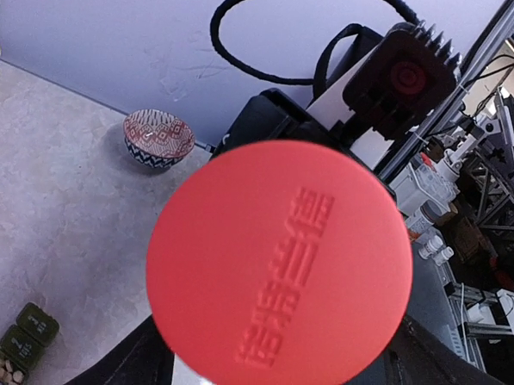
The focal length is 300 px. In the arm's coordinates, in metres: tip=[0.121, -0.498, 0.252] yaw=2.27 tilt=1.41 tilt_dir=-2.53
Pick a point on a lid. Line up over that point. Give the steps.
Lid: at (281, 253)
Where the gripper would land: below the picture
Offset right in the picture ≈ -0.025 m
Offset up in the picture ≈ -0.011 m (measured in the arm's xy plane; from this camera angle, the point appears above the landing spot)
Picture right, in the arm's axes = (cos(yaw), sin(yaw)) = (cos(2.27), sin(2.27)) = (-0.644, 0.765)
Picture up, in the arm's axes = (-sin(yaw), cos(yaw)) = (-0.765, -0.644)
Move = offset right × picture right + offset up × picture up = -0.025 × (-0.644, 0.765) + (-0.011) × (-0.765, -0.644) = (0.025, -0.012) m
New position = tip + move = (0.121, -0.498) + (0.025, -0.012) = (0.146, -0.510) m
Distance to move = √(0.025² + (-0.012)²) = 0.028 m
Already lined up (within 0.02 m)? 0.028 ≥ 0.02, so no
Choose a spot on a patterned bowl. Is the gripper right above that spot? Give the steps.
Patterned bowl: at (160, 139)
Where the gripper would land: below the picture
Offset right in the picture ≈ -0.099 m
Offset up in the picture ≈ 0.372 m
Picture right, in the arm's axes = (cos(yaw), sin(yaw)) = (cos(2.27), sin(2.27)) = (-0.644, 0.765)
Picture up, in the arm's axes = (-sin(yaw), cos(yaw)) = (-0.765, -0.644)
Move = offset right × picture right + offset up × picture up = -0.099 × (-0.644, 0.765) + 0.372 × (-0.765, -0.644) = (-0.221, -0.315) m
New position = tip + move = (0.121, -0.498) + (-0.221, -0.315) = (-0.100, -0.813) m
Distance to move = √((-0.221)² + (-0.315)²) = 0.385 m
Lined up (within 0.02 m)? 0.385 ≥ 0.02, so no
